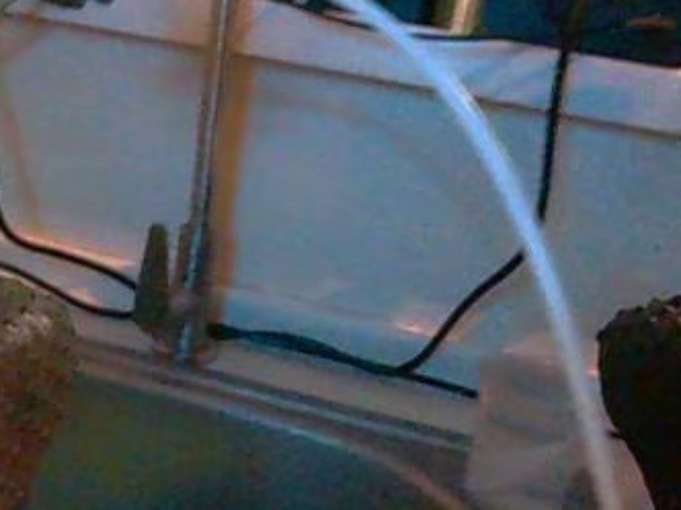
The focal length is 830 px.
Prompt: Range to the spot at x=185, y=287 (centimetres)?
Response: Approx. 50.0 cm

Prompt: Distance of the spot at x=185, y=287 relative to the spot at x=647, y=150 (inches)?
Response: Approx. 10.9 in

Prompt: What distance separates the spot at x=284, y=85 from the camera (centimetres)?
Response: Approx. 49.5 cm

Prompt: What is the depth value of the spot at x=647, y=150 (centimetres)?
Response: Approx. 46.2 cm

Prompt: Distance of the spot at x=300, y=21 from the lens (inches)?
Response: Approx. 18.9 in

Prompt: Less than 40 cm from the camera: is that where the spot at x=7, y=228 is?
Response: No

